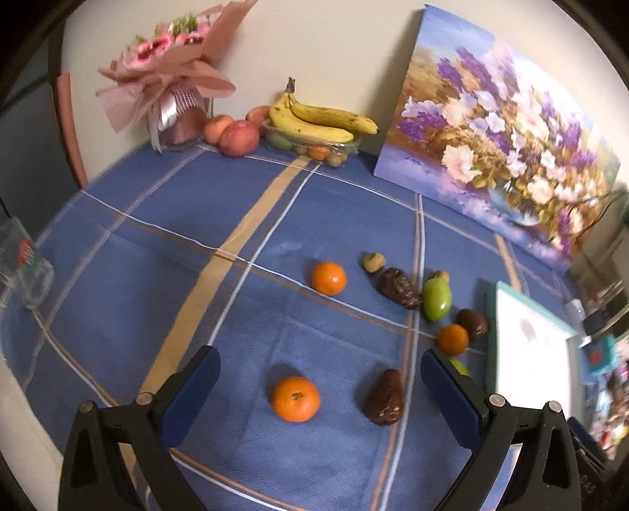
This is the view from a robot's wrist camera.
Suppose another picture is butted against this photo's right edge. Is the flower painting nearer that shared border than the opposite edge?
Yes.
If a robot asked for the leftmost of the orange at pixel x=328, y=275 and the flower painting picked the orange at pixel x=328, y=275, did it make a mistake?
No.
